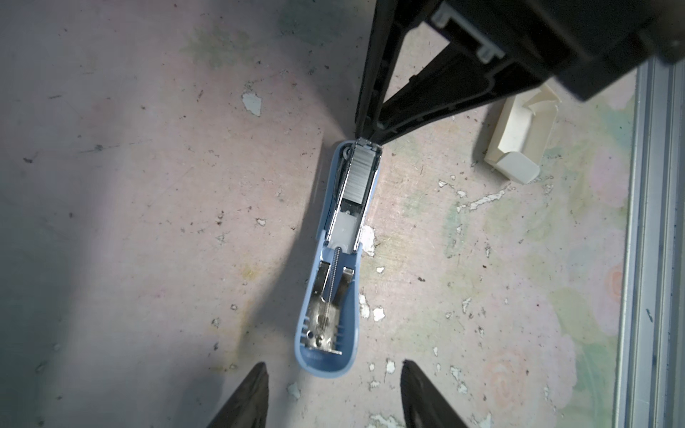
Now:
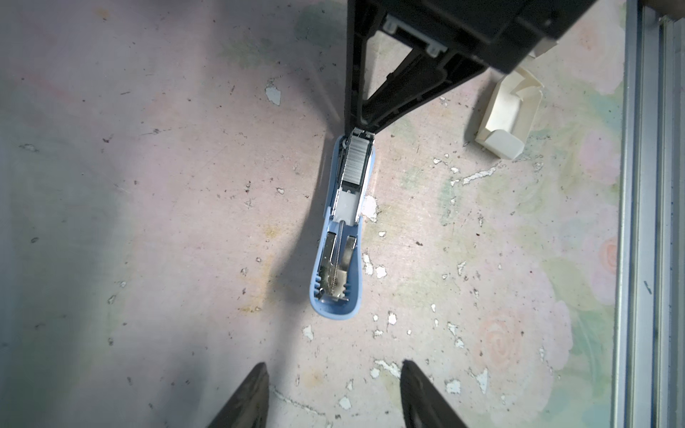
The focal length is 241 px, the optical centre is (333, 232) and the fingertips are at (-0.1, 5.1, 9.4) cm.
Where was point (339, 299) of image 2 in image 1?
[331, 353]
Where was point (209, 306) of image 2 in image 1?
[172, 368]
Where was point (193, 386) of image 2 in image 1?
out of view
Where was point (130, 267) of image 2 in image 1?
[66, 325]
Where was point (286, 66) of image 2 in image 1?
[268, 67]
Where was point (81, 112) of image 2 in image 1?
out of view
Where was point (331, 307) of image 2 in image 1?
[321, 363]
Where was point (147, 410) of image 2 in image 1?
out of view
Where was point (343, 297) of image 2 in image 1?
[335, 349]
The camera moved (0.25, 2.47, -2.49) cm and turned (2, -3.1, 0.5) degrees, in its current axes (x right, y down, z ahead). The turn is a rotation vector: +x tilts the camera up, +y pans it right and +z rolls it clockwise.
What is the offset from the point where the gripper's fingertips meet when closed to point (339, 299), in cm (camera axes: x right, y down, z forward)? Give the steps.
Match in image 1: (331, 353)
Lens distortion: small
Corrected for the turn = (331, 353) rotated by (-2, 3.1, -0.5) degrees = (345, 364)
Parallax in y = 364 - 299 = 65 px
Pixels from centre = 364 - 232 = 132 px
Depth = (focal length · move down - pixels from centre · move ahead) / parallax = (241 · 2.47 - 132 · (-2.49)) / 65 = (595.27 - (-328.68)) / 65 = 923.95 / 65 = 14.2 cm
Right of the camera ≈ 0.4 cm
Down from the camera ≈ 3.7 cm
From the fingertips = (right, down, depth) - fingertips = (0.4, 3.7, 14.2) - (-0.1, 5.1, 9.4) = (0.5, -1.4, 4.8) cm
If I closed now, would that point be between the fingertips? no
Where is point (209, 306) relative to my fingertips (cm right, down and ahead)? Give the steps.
Match in image 1: (172, 368)
Lens distortion: small
Corrected for the turn = (172, 368) rotated by (-2, 3.1, -0.5) degrees = (188, 376)
Parallax in y = 376 - 306 = 70 px
Pixels from centre = 376 - 232 = 144 px
Depth = (focal length · move down - pixels from centre · move ahead) / parallax = (241 · 2.47 - 144 · (-2.49)) / 70 = (595.27 - (-358.56)) / 70 = 953.83 / 70 = 13.6 cm
Right of the camera ≈ -7.0 cm
Down from the camera ≈ 3.9 cm
From the fingertips = (right, down, depth) - fingertips = (-7.0, 3.9, 13.6) - (-0.1, 5.1, 9.4) = (-6.9, -1.2, 4.2) cm
If I closed now, would that point be between the fingertips? no
